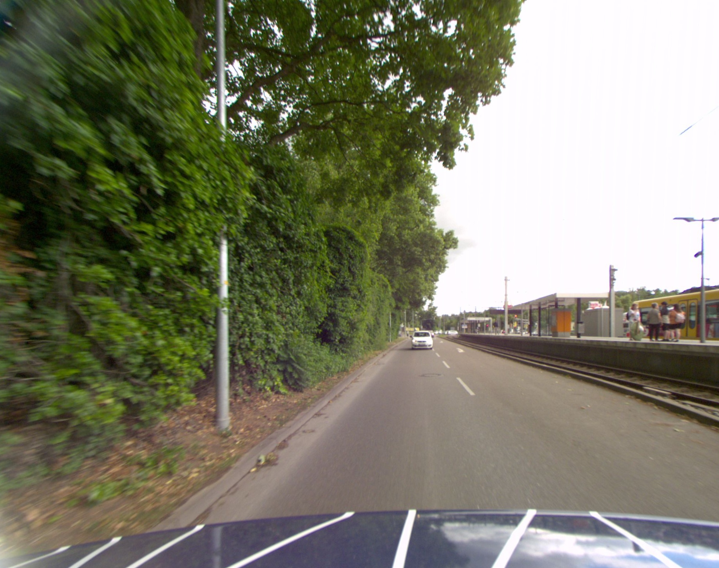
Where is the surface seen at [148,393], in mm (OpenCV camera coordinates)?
(-2160, 1170, 3972)

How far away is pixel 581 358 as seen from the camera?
16.0 m

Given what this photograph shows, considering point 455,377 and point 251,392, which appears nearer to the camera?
point 251,392

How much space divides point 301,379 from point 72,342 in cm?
446

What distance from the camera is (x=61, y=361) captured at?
3.12 meters

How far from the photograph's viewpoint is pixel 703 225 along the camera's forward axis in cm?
1032

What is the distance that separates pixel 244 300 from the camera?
6.22m

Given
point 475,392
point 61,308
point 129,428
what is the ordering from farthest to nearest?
point 475,392 → point 129,428 → point 61,308

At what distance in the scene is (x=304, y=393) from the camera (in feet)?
25.7

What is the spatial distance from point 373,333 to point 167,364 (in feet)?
59.2

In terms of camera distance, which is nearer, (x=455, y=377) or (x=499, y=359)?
(x=455, y=377)

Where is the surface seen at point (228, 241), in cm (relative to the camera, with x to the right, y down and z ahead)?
(-164, -51, 506)

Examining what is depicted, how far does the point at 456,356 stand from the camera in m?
19.9

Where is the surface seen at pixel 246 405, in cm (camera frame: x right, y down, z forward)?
(-186, 206, 613)

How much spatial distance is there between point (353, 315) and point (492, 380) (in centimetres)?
533

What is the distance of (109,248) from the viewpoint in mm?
4089

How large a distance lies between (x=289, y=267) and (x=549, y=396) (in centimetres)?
652

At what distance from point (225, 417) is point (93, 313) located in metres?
2.09

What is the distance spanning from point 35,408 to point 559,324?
24187mm

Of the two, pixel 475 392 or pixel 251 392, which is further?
pixel 475 392

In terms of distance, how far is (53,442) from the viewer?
296 cm

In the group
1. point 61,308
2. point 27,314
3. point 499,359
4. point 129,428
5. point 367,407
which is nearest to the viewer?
point 27,314

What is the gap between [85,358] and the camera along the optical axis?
3112 mm
